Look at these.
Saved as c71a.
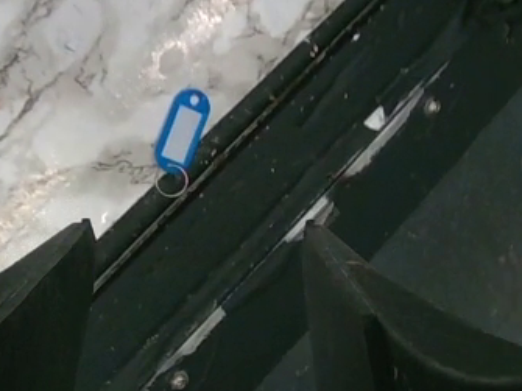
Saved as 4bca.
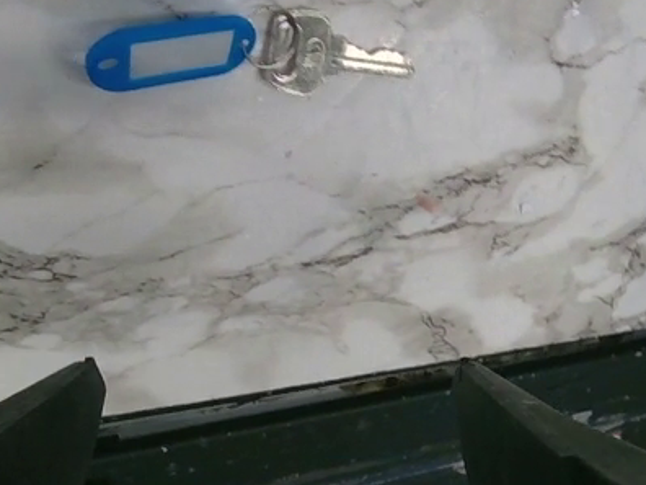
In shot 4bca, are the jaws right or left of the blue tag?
right
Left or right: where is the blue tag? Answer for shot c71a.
left
